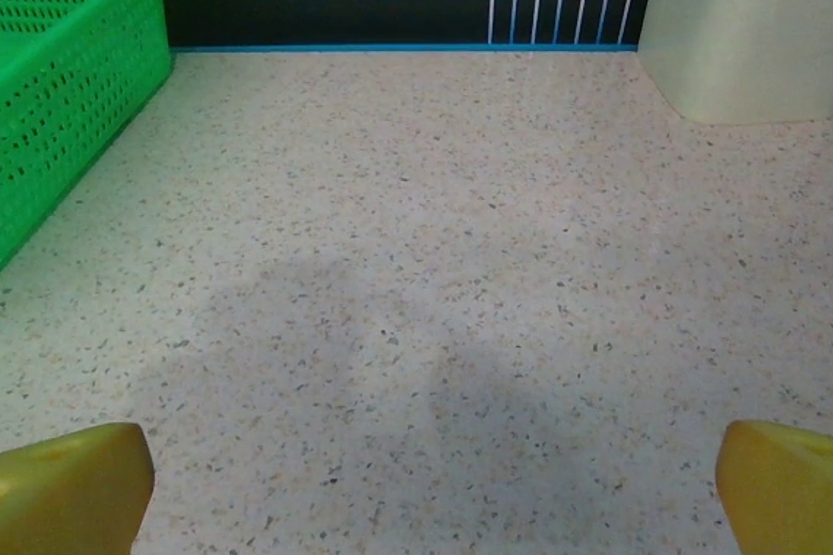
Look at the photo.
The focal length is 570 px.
Q1. Along the approach axis only, how far from the fingertips to the green basket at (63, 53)? Report lengths in mm.
A1. 238

Q2. how much to move the arm left or right and up or down so it lines up with the green basket
Report lengths in mm.
A2. left: 190 / up: 30

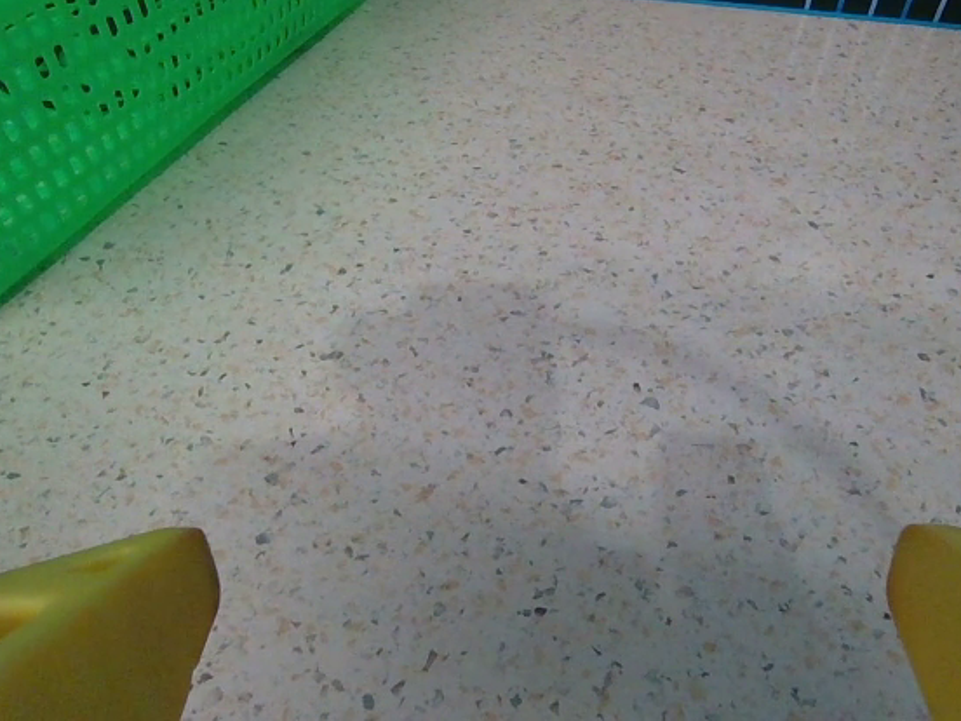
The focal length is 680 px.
Q3. Along the approach axis only, how far from the fingertips to the green basket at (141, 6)? Report lengths in mm.
A3. 182

Q4. how much to move the arm left or right and up or down so it lines up with the green basket
Report lengths in mm.
A4. left: 137 / up: 63

